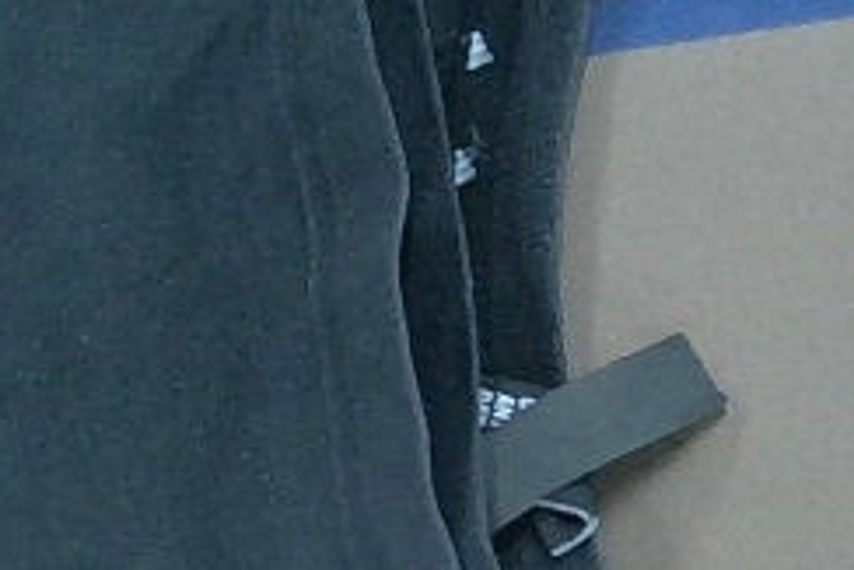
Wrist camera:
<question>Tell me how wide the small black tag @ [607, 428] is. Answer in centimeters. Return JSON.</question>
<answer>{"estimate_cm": 1.7}</answer>
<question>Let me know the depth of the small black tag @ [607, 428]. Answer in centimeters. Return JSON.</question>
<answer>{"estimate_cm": 27.9}</answer>
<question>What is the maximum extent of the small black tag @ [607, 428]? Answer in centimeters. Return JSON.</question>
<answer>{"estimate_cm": 4.3}</answer>
